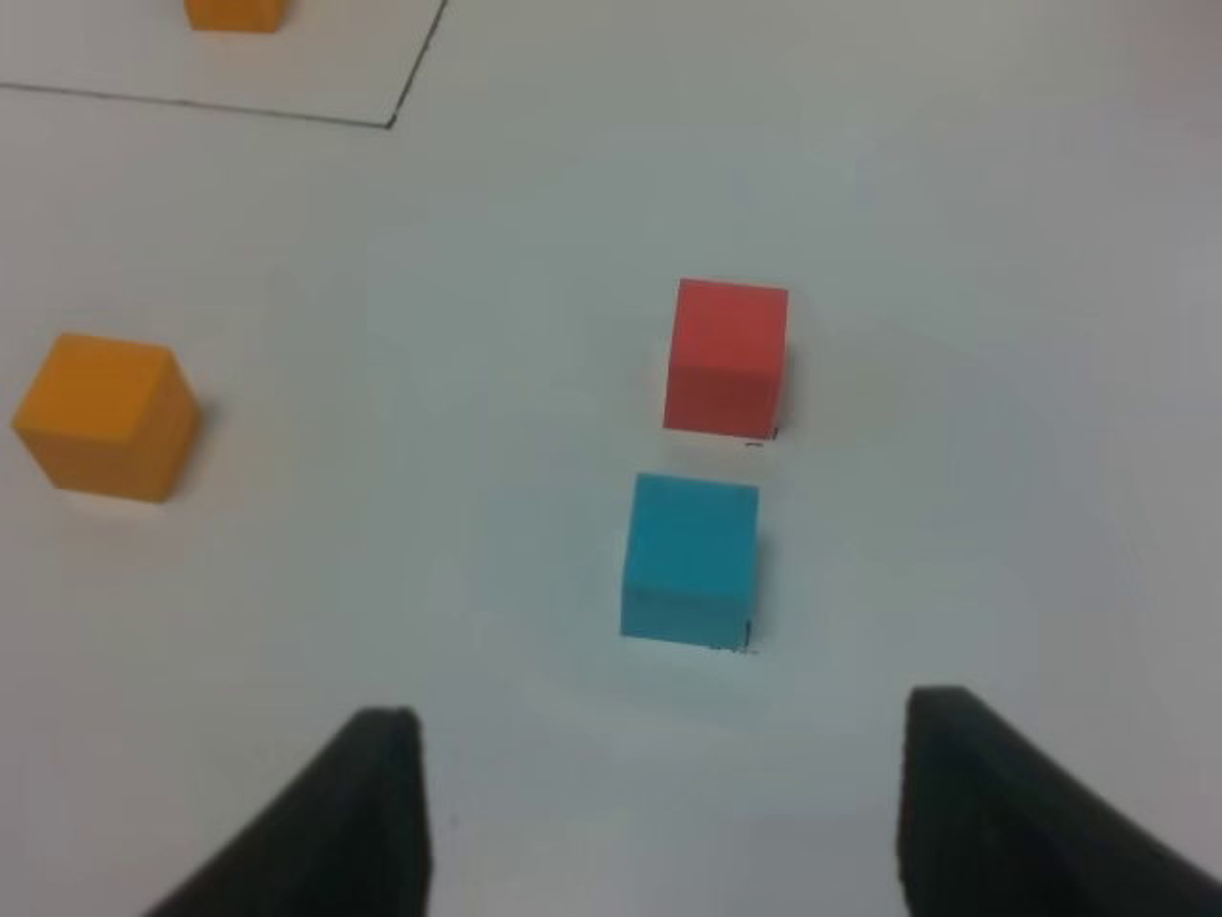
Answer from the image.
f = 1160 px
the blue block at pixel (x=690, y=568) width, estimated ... 40mm.
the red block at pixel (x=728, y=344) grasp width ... 40mm.
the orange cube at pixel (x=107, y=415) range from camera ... 392mm.
